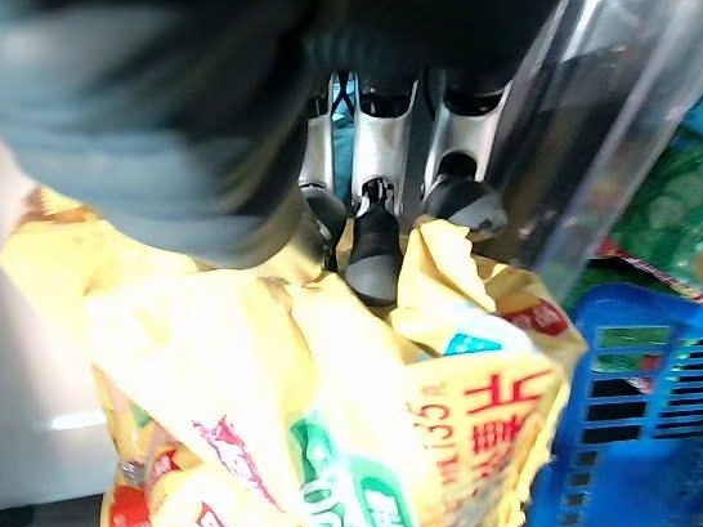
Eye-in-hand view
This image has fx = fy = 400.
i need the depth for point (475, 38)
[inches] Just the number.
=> 2.9
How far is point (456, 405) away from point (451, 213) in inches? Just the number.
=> 1.9
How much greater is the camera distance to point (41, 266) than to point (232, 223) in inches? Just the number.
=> 1.4
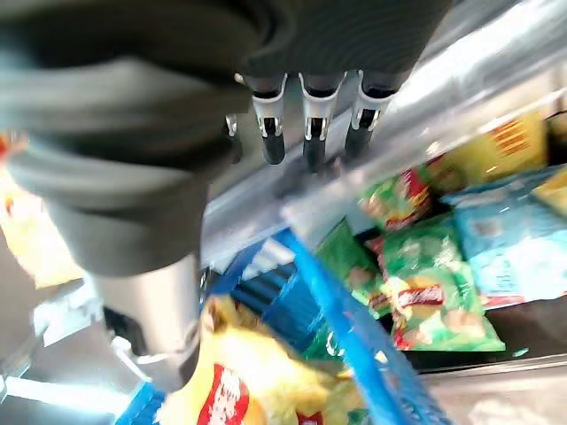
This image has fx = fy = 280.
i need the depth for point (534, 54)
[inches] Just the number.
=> 5.7
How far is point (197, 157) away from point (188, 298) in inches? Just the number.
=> 2.0
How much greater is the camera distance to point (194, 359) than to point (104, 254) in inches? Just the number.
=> 1.8
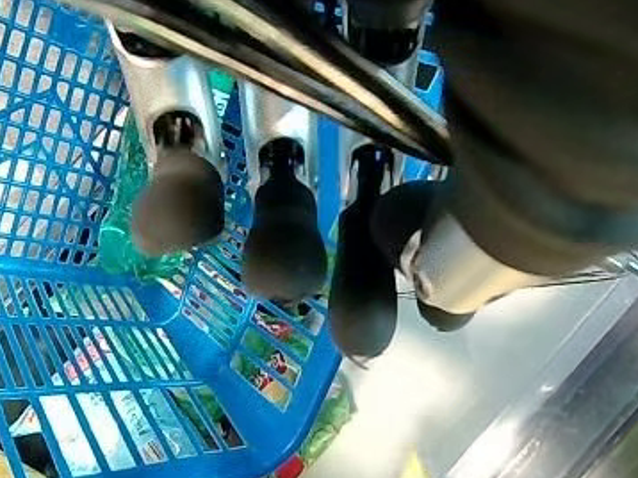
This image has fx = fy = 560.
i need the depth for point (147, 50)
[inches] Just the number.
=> 4.7
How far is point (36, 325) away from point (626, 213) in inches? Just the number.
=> 14.7
